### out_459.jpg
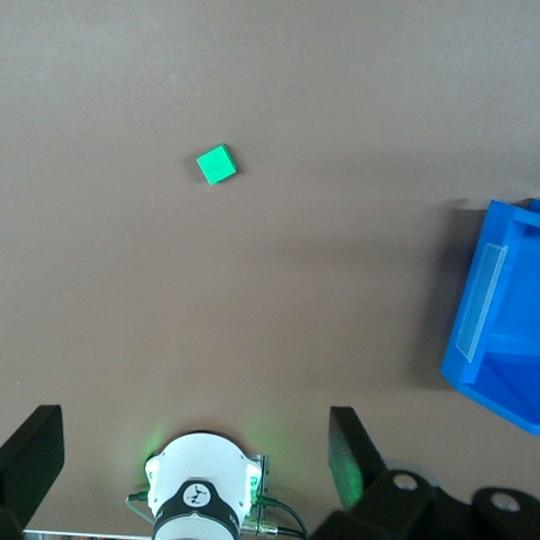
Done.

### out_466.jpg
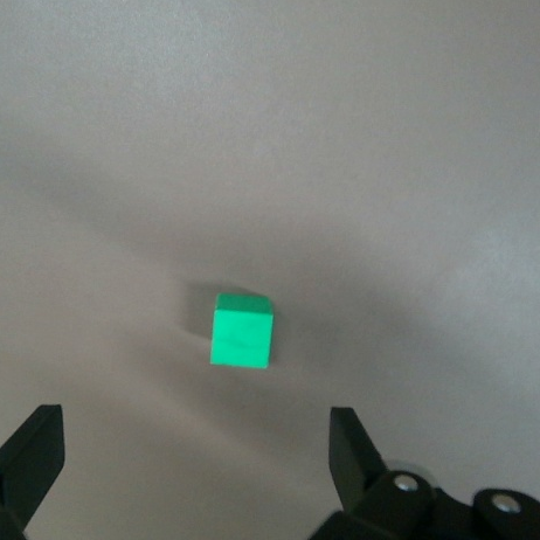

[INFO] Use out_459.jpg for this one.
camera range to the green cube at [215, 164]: 20.9 inches
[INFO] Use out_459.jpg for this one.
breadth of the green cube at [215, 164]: 1.5 inches
